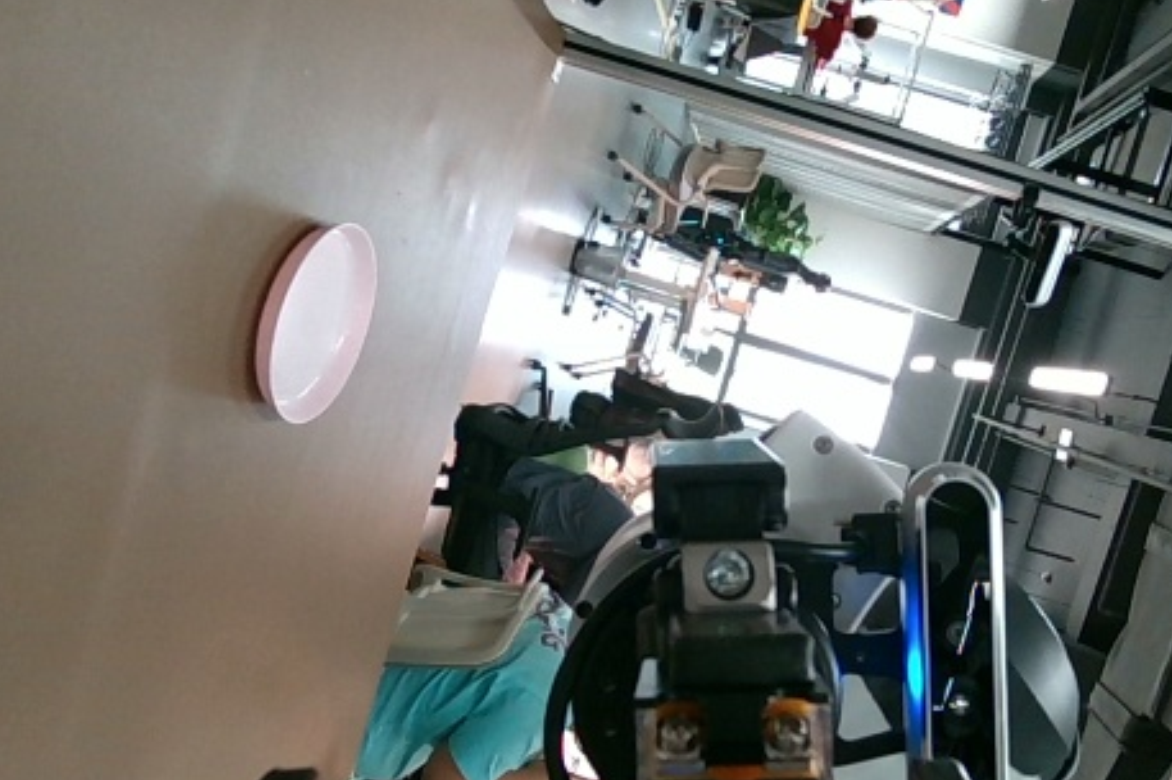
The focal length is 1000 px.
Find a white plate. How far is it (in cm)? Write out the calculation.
Position in the image: (321, 298)
Opposite edges: (285, 420), (344, 223)
Size in pixels = √((344 − 285)² + (420 − 223)²) = 206 px
Physical size ≈ 18.0 cm
Distance from the camera = focal length × physical size / size in pixels = 1000 × 18.0 / 206 = 87.4 cm
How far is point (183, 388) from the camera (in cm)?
71.5
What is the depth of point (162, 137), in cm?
60.4
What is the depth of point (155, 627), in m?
0.78
